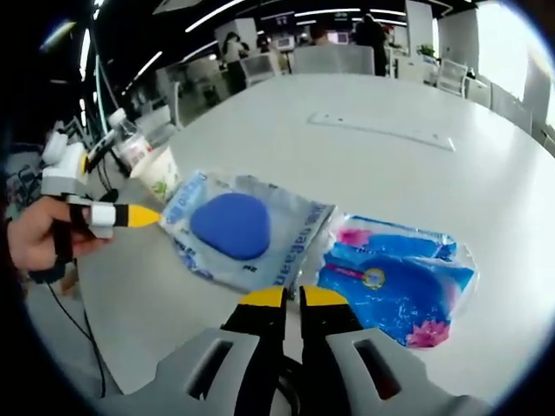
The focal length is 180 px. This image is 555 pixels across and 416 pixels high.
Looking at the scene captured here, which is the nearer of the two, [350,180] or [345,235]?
[345,235]

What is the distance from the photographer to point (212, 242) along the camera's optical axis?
0.617ft

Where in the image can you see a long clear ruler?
(384, 131)

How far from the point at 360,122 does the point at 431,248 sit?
0.884 ft

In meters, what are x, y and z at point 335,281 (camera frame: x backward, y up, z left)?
(-0.134, -0.059, -0.045)

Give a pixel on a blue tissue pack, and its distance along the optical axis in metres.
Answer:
(392, 278), 0.117 metres

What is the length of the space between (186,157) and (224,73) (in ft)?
12.126

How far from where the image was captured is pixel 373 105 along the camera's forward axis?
35.1 centimetres

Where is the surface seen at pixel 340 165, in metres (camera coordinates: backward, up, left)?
(-0.234, 0.057, -0.084)

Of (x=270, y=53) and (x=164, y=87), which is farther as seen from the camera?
(x=164, y=87)

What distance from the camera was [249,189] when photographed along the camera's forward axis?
22.5cm

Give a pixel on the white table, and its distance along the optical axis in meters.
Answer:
[287,147], 0.288 meters

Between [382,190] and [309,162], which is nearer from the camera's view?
[382,190]

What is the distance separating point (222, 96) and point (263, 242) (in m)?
4.181

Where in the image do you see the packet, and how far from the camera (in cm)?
[235, 228], 19.1 cm

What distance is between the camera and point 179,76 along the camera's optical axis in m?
3.122

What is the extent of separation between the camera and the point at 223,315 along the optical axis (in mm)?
142

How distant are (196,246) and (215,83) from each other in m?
4.253

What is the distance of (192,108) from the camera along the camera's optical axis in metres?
3.550

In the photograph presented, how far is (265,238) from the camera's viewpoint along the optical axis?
6.92 inches

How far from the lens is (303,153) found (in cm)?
27.0
